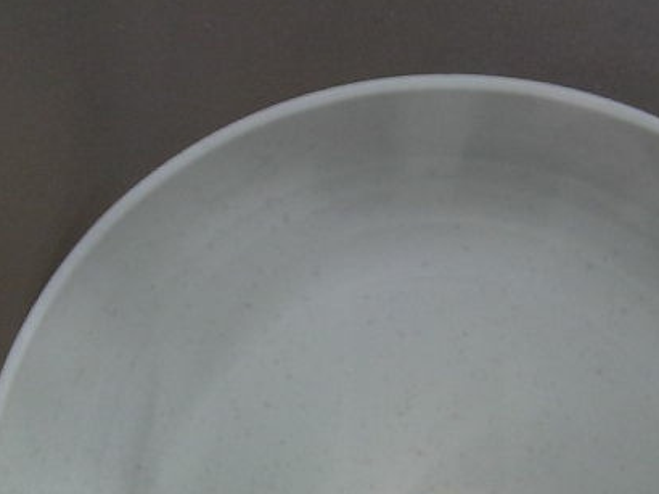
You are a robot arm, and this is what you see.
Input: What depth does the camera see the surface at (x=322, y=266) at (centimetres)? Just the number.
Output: 17.3
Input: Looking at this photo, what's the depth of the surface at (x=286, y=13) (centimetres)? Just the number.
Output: 18.2
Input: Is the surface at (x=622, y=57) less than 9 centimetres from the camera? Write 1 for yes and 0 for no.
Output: 0
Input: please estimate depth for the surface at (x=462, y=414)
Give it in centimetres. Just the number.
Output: 16.7
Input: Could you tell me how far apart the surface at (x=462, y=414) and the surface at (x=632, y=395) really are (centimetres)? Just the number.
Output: 3.8
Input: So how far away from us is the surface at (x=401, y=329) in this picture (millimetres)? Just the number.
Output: 170
